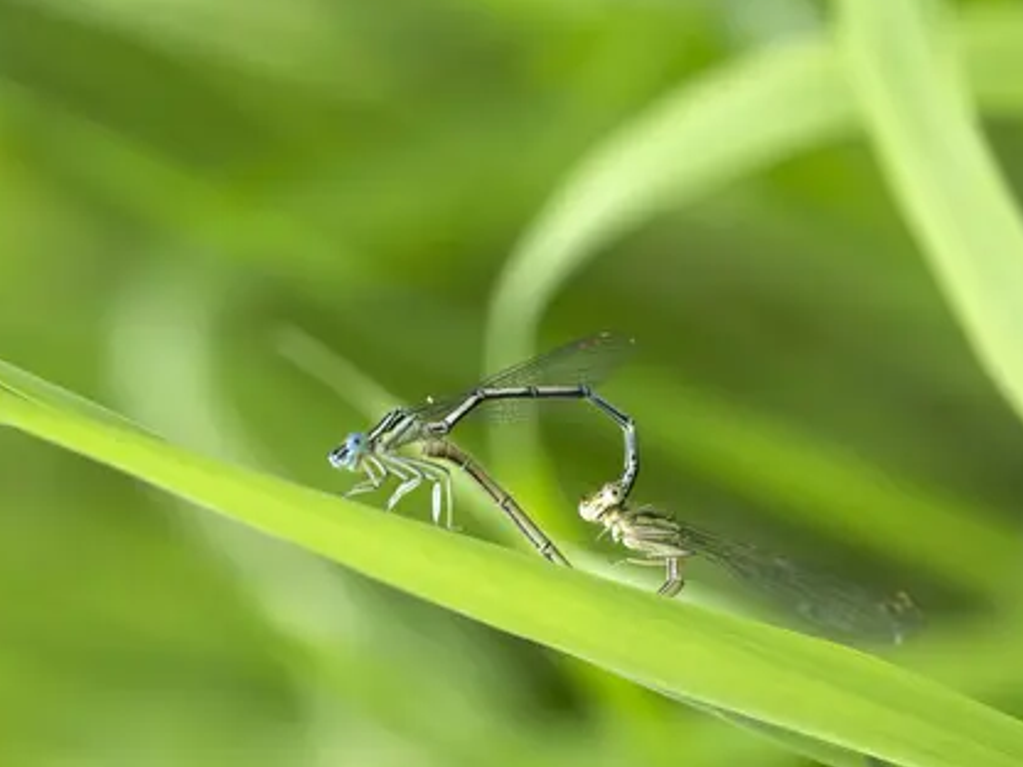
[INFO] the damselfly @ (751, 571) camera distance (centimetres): 20.3
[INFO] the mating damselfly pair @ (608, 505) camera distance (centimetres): 19.5
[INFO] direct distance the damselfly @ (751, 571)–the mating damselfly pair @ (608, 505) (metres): 0.015
